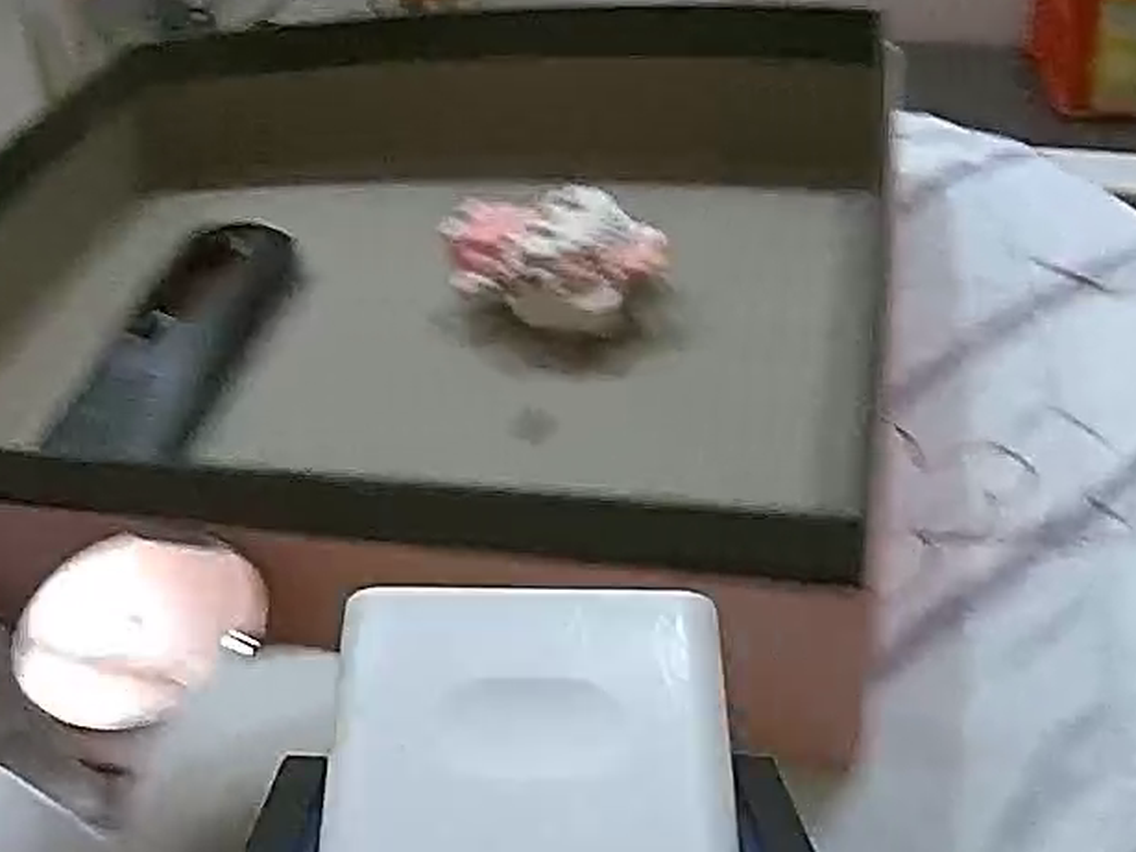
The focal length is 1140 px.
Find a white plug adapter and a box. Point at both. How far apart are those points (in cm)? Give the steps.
White plug adapter: at (534, 851), depth ≈ 9.8 cm
Box: at (784, 278), depth ≈ 30.8 cm
Offset in the image plane ≈ 11.8 cm
Depth offset = 30.8 − 9.8 = 21.0 cm
Distance = √(offset in the image plane² + depth offset²) = √(11.8² + 21.0²) = 24.1 cm
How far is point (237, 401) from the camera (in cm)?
29.9
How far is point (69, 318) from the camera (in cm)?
35.4
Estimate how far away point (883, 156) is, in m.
0.245
